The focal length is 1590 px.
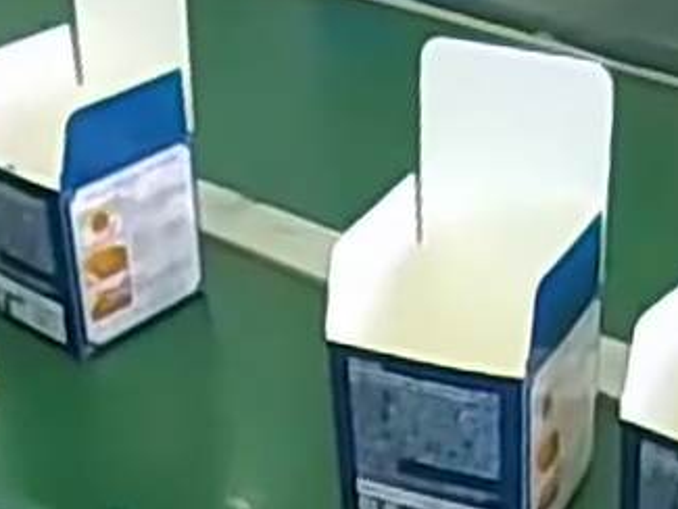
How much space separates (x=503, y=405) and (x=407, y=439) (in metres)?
0.046

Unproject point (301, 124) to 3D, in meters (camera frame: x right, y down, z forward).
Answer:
(-0.028, -0.098, 1.203)

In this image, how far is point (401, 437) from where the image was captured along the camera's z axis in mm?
618

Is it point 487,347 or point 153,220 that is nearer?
point 487,347

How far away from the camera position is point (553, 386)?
2.008 ft

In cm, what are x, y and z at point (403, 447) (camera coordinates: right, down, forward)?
(2.5, 7.5, 62.0)

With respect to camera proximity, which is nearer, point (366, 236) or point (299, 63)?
point (366, 236)

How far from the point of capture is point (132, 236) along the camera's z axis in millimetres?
765

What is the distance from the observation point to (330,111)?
1.193 metres

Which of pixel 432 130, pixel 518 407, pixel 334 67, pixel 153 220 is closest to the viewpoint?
pixel 518 407

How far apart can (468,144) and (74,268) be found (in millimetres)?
207

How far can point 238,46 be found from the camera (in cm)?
118.2

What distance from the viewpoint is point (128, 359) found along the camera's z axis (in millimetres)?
805

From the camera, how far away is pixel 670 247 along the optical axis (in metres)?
0.614

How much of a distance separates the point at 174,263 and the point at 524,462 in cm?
25.2

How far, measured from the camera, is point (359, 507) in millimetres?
646

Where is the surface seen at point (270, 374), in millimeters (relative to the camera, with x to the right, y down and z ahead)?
(-37, 65, 868)

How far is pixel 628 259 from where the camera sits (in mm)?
628

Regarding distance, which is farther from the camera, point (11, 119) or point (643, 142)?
point (11, 119)

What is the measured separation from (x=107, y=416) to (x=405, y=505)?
21.9cm

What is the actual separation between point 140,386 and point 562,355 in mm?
265

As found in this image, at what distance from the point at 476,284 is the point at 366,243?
6.6 centimetres

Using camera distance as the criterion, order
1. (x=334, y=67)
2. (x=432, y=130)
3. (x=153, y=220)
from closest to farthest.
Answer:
(x=432, y=130) < (x=153, y=220) < (x=334, y=67)
